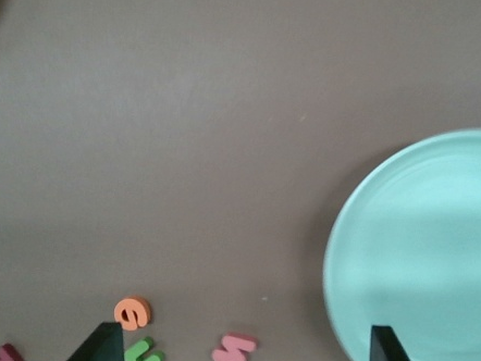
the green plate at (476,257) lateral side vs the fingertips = right
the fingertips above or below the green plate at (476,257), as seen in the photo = below
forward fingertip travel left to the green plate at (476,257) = 13.6 cm
